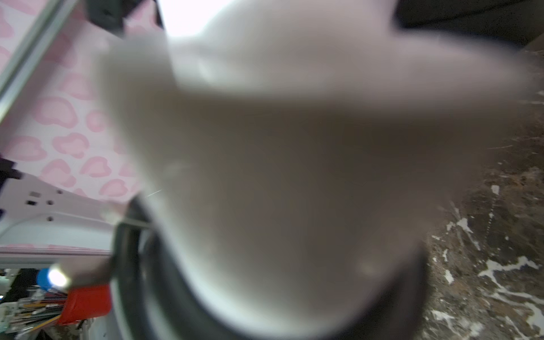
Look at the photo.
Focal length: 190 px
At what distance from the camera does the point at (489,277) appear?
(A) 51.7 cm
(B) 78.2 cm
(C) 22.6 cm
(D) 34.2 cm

C

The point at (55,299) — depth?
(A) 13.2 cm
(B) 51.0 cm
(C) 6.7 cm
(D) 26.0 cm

B

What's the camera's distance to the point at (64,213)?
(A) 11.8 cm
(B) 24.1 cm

B

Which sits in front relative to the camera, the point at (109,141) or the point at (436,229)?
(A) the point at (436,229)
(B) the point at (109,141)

A

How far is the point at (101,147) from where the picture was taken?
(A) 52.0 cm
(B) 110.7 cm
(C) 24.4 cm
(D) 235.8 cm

A

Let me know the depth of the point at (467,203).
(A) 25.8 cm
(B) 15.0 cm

A

